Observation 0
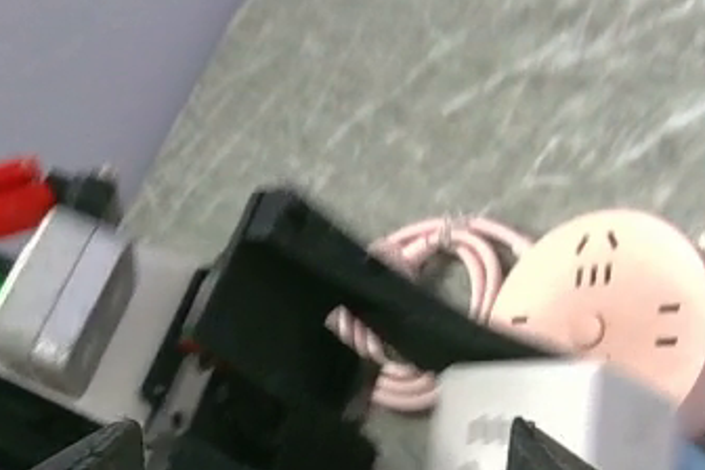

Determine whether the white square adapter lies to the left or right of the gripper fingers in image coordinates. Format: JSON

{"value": "right"}

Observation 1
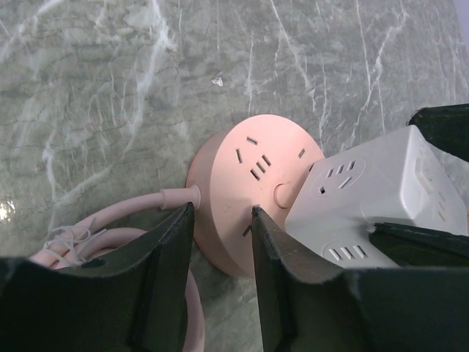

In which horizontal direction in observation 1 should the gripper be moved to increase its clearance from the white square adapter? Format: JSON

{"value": "left"}

